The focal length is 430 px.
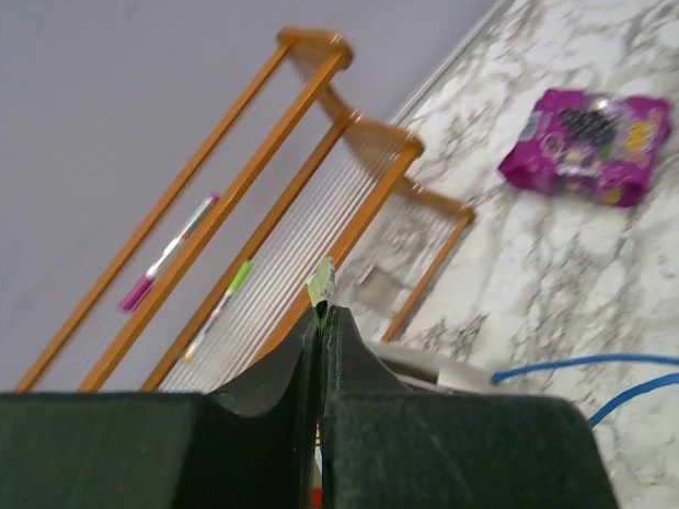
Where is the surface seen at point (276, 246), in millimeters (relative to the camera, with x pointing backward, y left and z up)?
(-548, 80, 10)

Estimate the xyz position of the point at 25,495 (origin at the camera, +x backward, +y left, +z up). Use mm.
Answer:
(-29, 21, -16)

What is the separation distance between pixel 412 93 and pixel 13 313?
0.70 meters

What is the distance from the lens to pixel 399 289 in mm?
602

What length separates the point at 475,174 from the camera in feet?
2.11

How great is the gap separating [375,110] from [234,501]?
76.0 centimetres

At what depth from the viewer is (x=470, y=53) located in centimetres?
76.0

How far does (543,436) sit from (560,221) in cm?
59.1

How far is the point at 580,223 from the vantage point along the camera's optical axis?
21.17 inches

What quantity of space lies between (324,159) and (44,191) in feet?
1.10

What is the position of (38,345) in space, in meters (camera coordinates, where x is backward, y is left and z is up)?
(-0.588, 0.413, -0.125)

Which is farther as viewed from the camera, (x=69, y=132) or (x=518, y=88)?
(x=518, y=88)

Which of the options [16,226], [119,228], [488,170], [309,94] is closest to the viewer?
[309,94]

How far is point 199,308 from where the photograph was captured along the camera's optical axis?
549 millimetres

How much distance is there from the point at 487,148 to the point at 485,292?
0.24 m

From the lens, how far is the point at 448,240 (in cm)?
58.2

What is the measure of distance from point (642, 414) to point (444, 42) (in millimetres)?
652

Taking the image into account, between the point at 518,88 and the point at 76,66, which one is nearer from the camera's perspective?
the point at 76,66

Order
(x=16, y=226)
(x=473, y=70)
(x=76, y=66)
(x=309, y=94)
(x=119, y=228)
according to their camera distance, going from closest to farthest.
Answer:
(x=309, y=94) < (x=76, y=66) < (x=16, y=226) < (x=119, y=228) < (x=473, y=70)

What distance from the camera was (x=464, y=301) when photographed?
56.3 centimetres

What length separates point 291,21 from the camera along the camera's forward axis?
1.902 ft

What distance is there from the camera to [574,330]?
1.599ft
